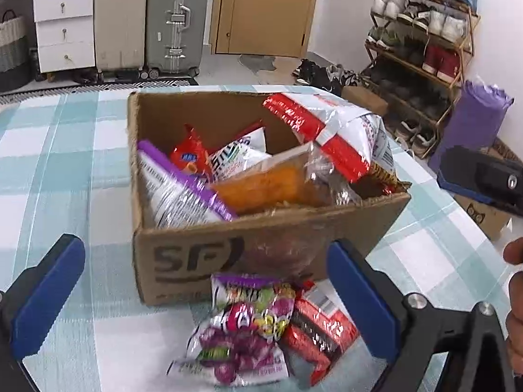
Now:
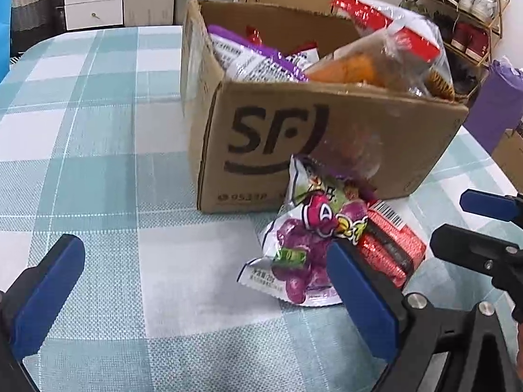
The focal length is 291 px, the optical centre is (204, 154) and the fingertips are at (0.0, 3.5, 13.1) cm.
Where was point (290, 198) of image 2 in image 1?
[214, 305]
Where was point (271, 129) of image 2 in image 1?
[190, 257]
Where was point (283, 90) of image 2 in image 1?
[194, 233]
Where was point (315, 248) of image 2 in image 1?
[240, 343]
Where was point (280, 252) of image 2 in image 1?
[201, 353]
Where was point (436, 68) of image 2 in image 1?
[375, 161]
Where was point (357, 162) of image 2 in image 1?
[285, 261]
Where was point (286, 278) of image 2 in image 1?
[214, 366]
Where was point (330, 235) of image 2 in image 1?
[251, 334]
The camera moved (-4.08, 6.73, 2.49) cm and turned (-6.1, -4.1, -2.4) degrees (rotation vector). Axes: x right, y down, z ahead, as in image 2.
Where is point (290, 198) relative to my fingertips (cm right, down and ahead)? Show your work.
In image 1: (214, 305)
Lens distortion: too large to triangulate
Depth by eye ~ 18.7 cm
Right of the camera ~ 5.8 cm
Down from the camera ~ 2.9 cm
From the fingertips = (right, down, depth) - fingertips = (5.8, 2.9, 18.7) - (0.0, 3.5, 13.1) = (5.8, -0.6, 5.6) cm
Between the fingers? no
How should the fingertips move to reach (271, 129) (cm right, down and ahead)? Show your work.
In image 1: (190, 257)
Lens distortion: small
With the camera's turn undone = (190, 257) rotated by (6.1, 4.1, 2.4) degrees = (207, 223)
Parallax in y = 223 - 129 = 94 px
Pixels from centre = 223 - 154 = 69 px
Depth = (focal length * move down - pixels from centre * move ahead) / parallax = (291 * 6.73 - 69 * 2.49) / 94 = (1958.43 - 171.81) / 94 = 1786.62 / 94 = 19.0 cm
Right of the camera = (x - centre x) * depth / focal length = (271 - 204) * 19.0 / 291 = 4.4 cm
Down from the camera = (y - centre y) * depth / focal length = (129 - 154) * 19.0 / 291 = -1.6 cm
From the fingertips = (right, down, depth) - fingertips = (4.4, -1.6, 19.0) - (0.0, 3.5, 13.1) = (4.4, -5.1, 5.9) cm
Between the fingers? no
